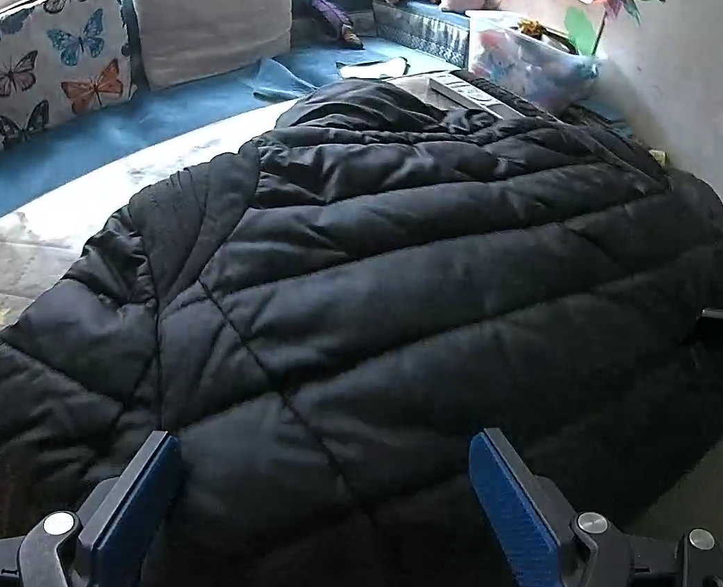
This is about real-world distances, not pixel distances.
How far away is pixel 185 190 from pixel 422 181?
5.38 inches

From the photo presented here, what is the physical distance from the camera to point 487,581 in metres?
0.136

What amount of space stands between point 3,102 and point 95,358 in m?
1.736

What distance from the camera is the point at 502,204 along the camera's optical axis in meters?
0.237

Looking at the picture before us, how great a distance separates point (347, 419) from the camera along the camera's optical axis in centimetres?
14.6

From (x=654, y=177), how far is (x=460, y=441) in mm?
326

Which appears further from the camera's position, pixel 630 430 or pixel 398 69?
pixel 398 69

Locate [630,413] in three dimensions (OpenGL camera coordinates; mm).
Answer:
(128, -54, -168)

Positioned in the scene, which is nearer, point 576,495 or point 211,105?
point 576,495

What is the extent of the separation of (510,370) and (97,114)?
1.708 metres

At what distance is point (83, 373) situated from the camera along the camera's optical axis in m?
0.151

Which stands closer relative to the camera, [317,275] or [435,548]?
[435,548]

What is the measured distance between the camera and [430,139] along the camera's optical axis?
0.970ft

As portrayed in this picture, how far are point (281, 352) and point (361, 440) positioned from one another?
0.045 metres

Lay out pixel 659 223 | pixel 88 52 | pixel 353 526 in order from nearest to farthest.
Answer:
pixel 353 526 < pixel 659 223 < pixel 88 52

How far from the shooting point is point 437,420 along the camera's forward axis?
0.497ft

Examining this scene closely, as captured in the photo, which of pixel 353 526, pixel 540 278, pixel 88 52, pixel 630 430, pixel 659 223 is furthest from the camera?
pixel 88 52

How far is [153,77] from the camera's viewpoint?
141.6 centimetres

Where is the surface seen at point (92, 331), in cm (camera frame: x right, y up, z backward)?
(-11.7, -1.6, -16.1)

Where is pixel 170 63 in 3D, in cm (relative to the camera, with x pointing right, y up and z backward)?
(-73.9, 93.3, -142.4)

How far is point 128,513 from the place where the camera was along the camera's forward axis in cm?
7.3

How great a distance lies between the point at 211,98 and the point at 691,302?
4.989 feet

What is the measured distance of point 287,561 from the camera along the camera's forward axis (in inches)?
4.70
